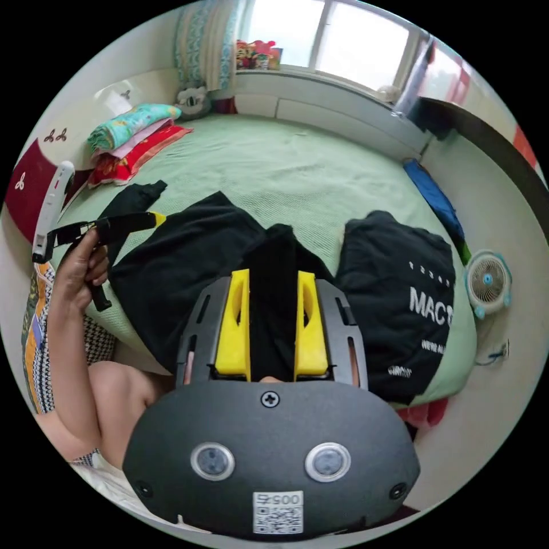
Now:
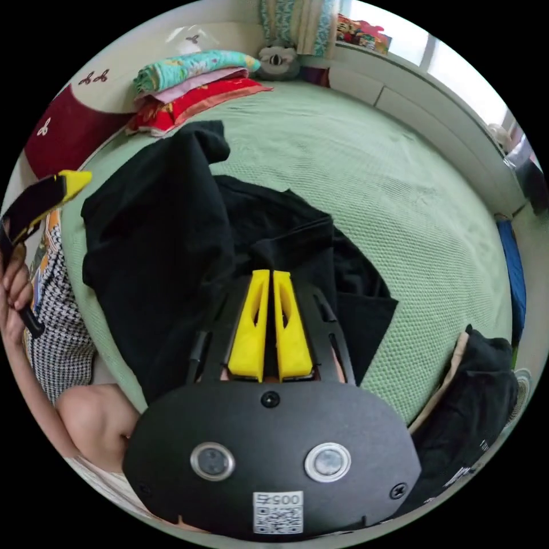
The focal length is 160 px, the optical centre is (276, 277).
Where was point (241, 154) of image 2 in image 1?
[188, 184]
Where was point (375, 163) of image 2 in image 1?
[268, 165]
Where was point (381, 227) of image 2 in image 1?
[272, 197]
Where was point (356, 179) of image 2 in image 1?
[255, 179]
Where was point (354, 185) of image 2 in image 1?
[253, 182]
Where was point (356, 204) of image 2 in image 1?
[255, 191]
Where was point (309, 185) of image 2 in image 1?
[228, 190]
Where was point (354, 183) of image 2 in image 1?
[254, 181]
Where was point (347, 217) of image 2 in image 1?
[251, 198]
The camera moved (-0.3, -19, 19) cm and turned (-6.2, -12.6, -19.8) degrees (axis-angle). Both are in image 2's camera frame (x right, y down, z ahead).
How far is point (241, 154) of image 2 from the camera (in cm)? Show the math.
Same point in image 1: (188, 184)
Lens distortion: too large to triangulate
Depth: about 27.4 cm
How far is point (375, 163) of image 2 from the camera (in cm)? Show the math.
Same point in image 1: (268, 165)
Lens distortion: too large to triangulate
Depth: about 29.7 cm
